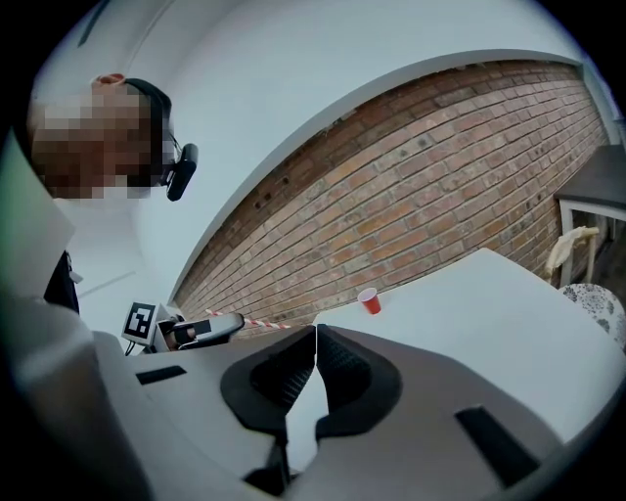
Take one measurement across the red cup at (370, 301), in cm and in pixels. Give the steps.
True size ≈ 9.7 cm
Endpoints: (364, 289), (376, 313)
Size in the image = √((376 − 364)² + (313 − 289)²) = 27 px
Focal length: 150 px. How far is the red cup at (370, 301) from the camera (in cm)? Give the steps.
Distance = focal length × true size ÷ size in the image = 150 × 9.7 ÷ 27 = 53.9 cm
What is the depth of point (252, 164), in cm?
50.0
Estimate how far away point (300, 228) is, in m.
0.66
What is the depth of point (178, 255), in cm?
91.7
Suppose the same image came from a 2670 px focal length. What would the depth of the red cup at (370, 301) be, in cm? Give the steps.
Distance = focal length × true size ÷ size in the image = 2670 × 9.7 ÷ 27 = 959.2 cm
